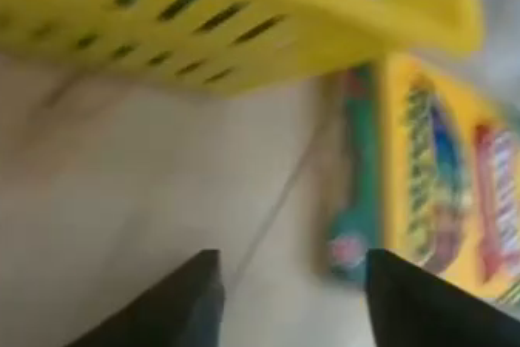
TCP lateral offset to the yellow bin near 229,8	left 1.4 centimetres
